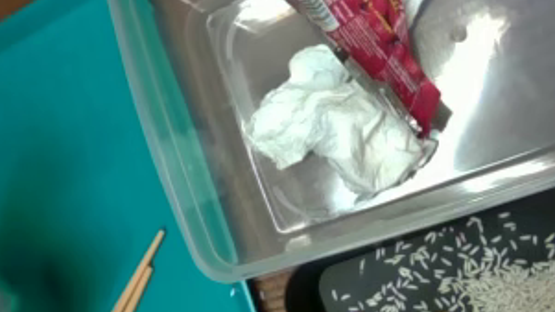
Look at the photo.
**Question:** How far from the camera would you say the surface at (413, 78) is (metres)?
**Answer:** 0.324 metres.

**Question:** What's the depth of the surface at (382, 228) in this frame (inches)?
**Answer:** 11.6 inches.

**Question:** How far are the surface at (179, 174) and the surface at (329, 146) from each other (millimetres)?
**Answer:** 85 millimetres.

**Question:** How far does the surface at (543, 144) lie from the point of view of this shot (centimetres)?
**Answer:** 34.3 centimetres.

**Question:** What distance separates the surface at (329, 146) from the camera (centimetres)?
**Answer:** 33.8 centimetres.

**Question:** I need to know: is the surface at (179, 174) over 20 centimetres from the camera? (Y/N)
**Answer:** Y.

